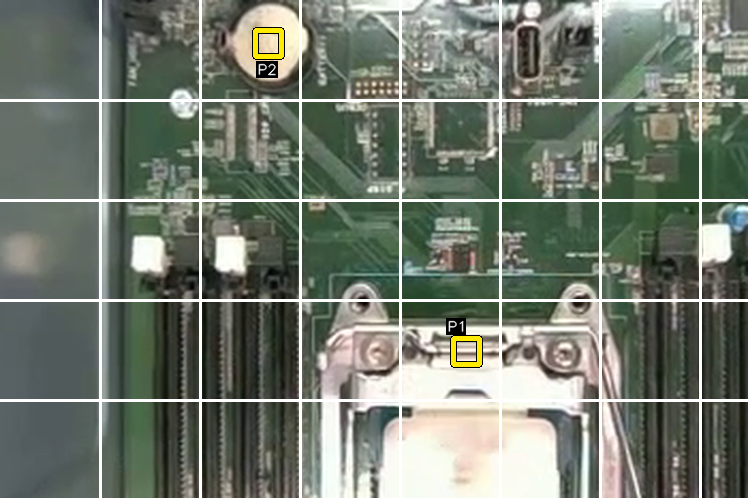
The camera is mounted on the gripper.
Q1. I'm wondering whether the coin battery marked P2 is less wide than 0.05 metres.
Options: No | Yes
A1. Yes

